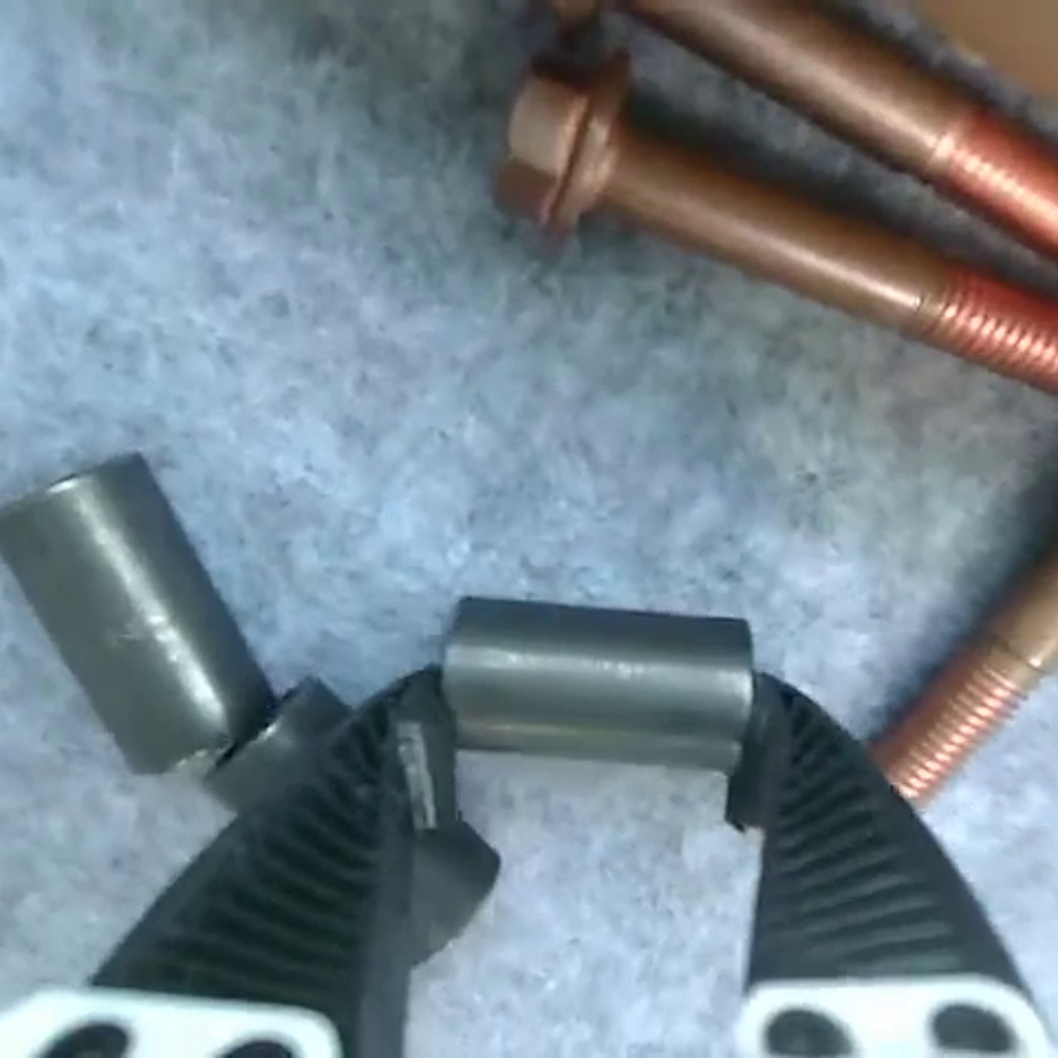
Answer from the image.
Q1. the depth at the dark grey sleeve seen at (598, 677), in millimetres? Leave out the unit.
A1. 104

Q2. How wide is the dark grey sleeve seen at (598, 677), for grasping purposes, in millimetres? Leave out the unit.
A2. 16

